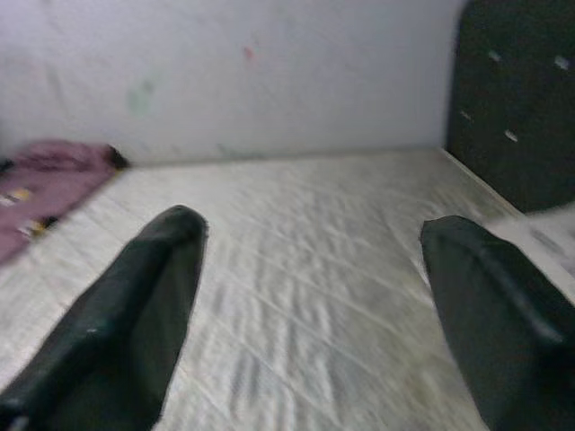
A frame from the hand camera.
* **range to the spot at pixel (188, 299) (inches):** 3
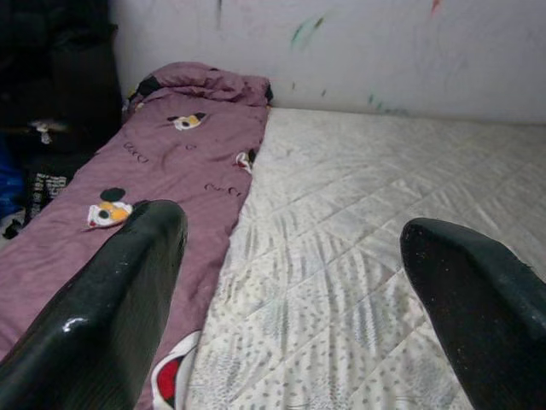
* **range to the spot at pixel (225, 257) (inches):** 26
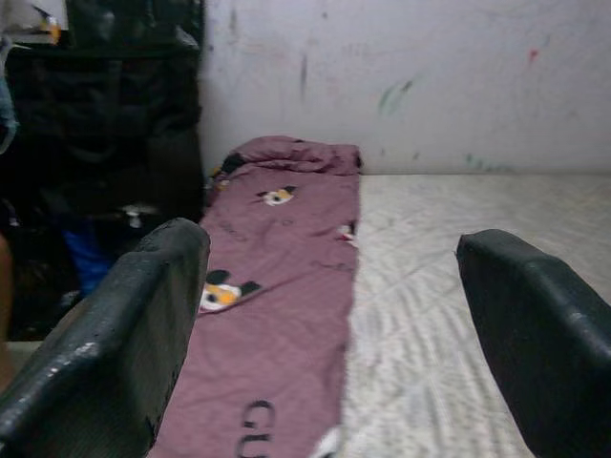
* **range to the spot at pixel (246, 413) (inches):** 21
